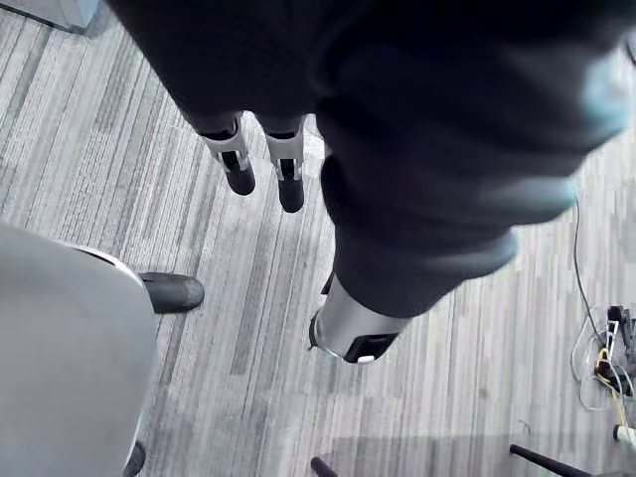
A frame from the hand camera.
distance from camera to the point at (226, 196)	63 cm
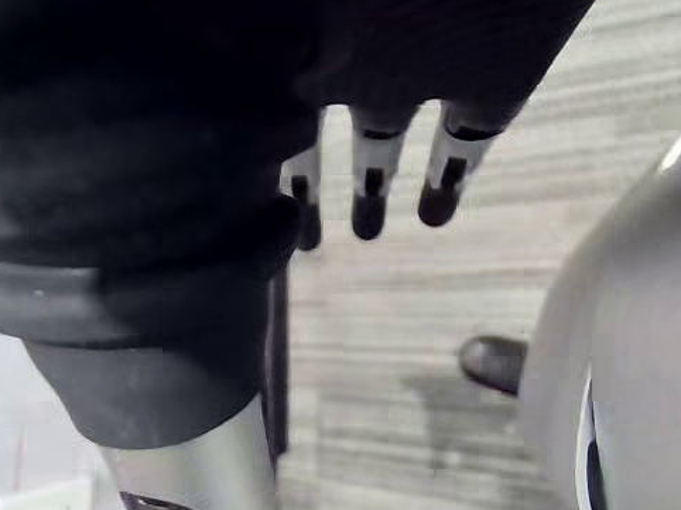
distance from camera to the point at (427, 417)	59 cm
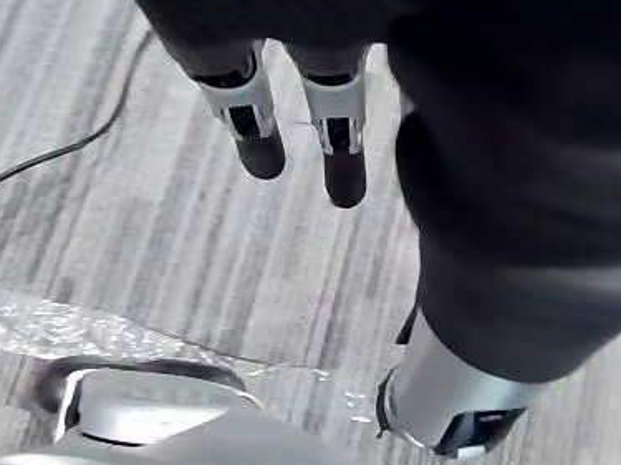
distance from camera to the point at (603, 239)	6 cm
